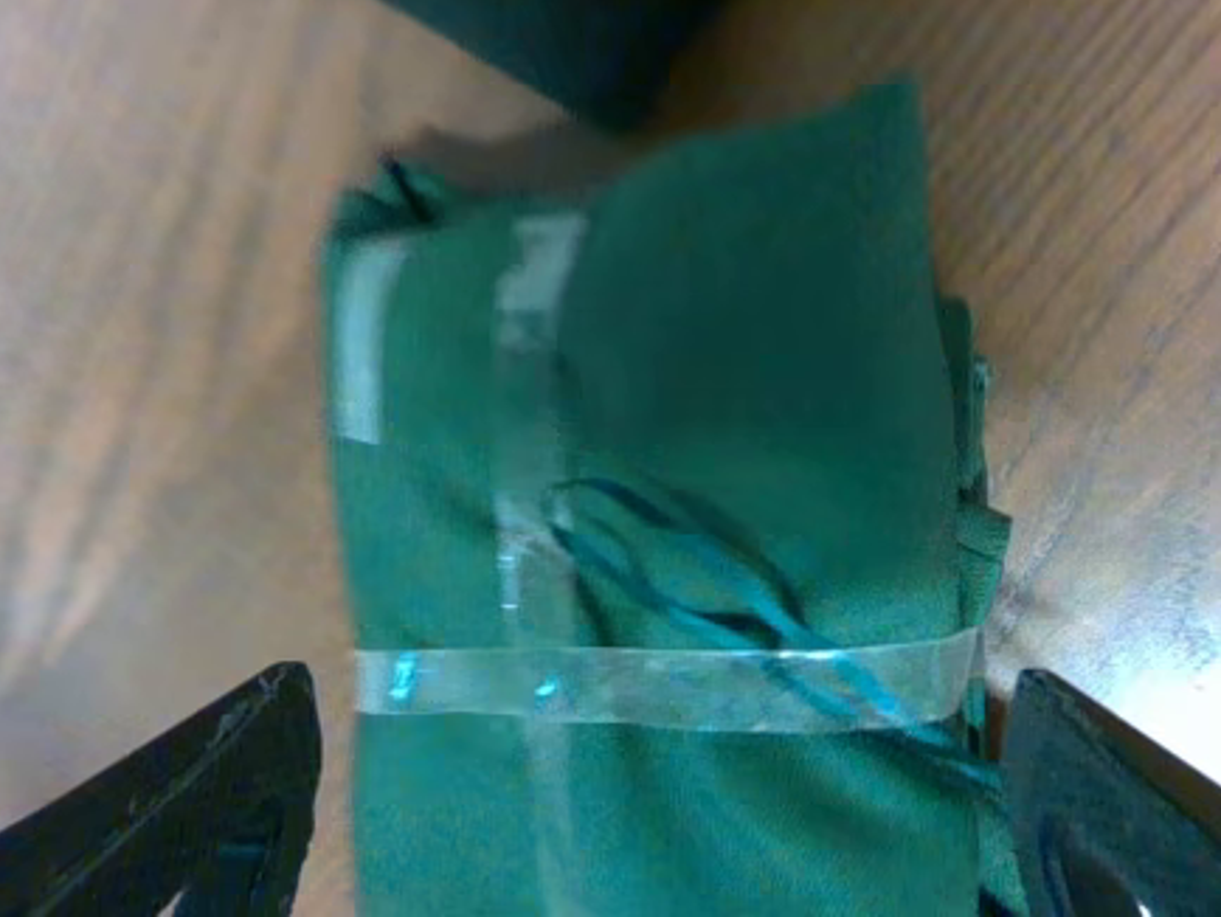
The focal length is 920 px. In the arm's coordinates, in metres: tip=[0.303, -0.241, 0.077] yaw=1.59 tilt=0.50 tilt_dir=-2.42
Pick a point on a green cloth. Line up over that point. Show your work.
Green cloth: at (772, 369)
Spot straight below the gripper: (769, 616)
Offset right in the picture ≈ 0.002 m
Offset up in the picture ≈ 0.039 m
Picture right, in the arm's axes = (cos(yaw), sin(yaw)) = (cos(1.59), sin(1.59)) = (-0.019, 1.000)
Picture up, in the arm's axes = (-sin(yaw), cos(yaw)) = (-1.000, -0.019)
Move = offset right × picture right + offset up × picture up = 0.002 × (-0.019, 1.000) + 0.039 × (-1.000, -0.019) = (-0.039, 0.001) m
Goal = tip + move = (0.303, -0.241) + (-0.039, 0.001) = (0.264, -0.240) m
Distance to move = √((-0.039)² + 0.001²) = 0.039 m
Lined up before moving (within 0.02 m)? 0.039 ≥ 0.02, so no
